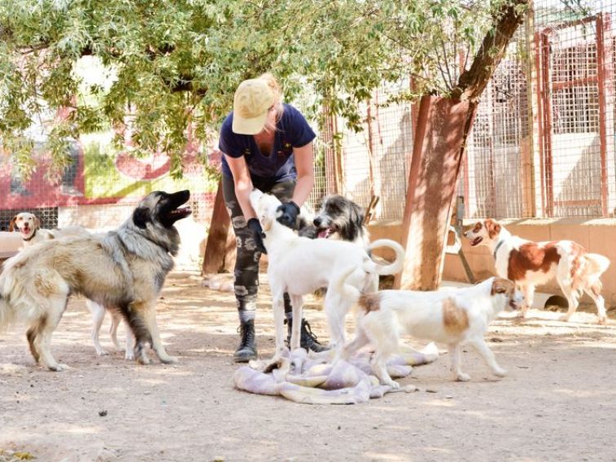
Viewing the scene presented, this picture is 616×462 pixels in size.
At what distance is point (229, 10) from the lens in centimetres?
870

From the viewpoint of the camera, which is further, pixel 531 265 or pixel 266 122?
pixel 531 265

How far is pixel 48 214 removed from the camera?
15.8 m

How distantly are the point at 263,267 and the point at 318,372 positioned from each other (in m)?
9.51

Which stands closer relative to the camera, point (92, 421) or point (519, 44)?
point (92, 421)

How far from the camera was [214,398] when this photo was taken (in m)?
4.69

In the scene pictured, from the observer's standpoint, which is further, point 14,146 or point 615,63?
point 14,146

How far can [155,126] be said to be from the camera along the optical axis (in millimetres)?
10074

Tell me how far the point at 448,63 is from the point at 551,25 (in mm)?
1174

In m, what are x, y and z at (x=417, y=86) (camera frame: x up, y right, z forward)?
(1.69, 1.28, 9.93)

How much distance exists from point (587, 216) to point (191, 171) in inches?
351

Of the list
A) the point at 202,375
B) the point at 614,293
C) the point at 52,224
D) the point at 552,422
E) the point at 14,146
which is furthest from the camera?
the point at 52,224

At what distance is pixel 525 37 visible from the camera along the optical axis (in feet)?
31.4

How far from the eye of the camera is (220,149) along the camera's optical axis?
5.64 meters

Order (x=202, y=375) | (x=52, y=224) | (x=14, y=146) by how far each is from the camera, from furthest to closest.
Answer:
(x=52, y=224)
(x=14, y=146)
(x=202, y=375)

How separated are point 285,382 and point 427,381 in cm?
93

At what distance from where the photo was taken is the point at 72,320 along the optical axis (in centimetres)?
881

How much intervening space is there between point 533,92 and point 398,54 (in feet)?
5.82

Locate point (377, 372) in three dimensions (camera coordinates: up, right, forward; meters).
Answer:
(-0.81, 0.40, 4.85)

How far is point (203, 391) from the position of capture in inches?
193

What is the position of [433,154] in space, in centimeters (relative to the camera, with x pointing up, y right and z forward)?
(79, 131, 886)

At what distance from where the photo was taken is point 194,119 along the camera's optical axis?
11594 mm

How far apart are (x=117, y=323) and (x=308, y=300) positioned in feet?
11.8
